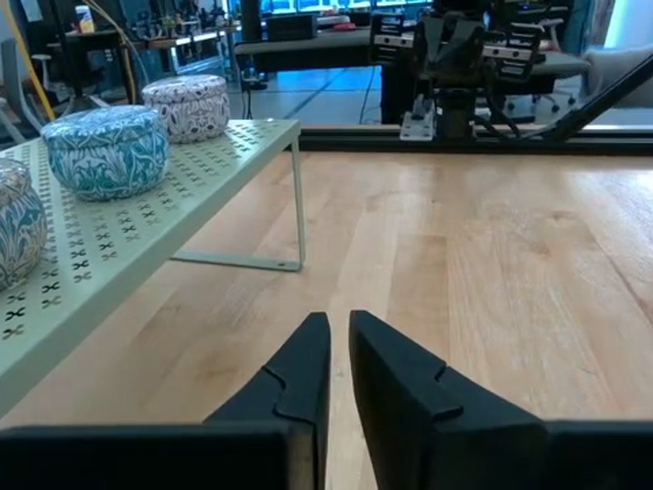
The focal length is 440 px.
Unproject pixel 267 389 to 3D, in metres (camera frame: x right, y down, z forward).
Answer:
(-0.009, 0.022, 0.066)

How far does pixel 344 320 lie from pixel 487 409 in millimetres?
287

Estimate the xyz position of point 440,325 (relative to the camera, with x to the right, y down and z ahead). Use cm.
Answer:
(8.4, 6.1, 33.7)

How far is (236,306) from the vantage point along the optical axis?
0.364 metres

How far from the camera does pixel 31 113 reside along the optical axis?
2900mm

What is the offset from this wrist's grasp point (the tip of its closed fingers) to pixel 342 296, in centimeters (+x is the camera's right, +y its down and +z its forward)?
(1.1, 2.3, 26.5)

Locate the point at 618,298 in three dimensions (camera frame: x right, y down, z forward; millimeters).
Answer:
(228, 42, 361)

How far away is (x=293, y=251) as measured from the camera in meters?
0.444

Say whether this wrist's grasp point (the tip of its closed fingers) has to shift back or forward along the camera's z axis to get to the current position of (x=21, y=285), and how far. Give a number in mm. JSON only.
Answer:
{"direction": "forward", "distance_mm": 40}

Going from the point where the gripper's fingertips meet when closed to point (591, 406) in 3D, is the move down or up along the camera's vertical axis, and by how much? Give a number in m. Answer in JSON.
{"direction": "down", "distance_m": 0.075}

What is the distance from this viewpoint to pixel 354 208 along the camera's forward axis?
0.530m

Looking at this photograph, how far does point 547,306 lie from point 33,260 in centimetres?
34.6

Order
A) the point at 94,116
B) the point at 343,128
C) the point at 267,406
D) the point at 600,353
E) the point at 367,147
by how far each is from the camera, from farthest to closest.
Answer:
1. the point at 343,128
2. the point at 367,147
3. the point at 600,353
4. the point at 94,116
5. the point at 267,406

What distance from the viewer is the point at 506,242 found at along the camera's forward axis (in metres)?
0.446

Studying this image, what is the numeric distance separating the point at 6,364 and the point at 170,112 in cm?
21.9

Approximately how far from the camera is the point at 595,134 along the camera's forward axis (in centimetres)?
68.4

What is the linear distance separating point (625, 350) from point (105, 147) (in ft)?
1.134

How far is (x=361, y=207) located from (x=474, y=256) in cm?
15.6

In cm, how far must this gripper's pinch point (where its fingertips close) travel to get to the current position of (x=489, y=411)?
5.3

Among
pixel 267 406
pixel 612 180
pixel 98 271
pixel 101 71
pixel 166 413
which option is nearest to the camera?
pixel 267 406

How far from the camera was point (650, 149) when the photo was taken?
64.6cm

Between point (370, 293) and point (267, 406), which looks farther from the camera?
point (370, 293)

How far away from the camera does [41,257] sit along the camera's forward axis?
16.7 centimetres

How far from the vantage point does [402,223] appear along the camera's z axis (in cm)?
49.2

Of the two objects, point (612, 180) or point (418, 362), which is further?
point (612, 180)

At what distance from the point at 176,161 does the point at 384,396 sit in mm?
241

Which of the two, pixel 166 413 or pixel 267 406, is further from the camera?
pixel 166 413
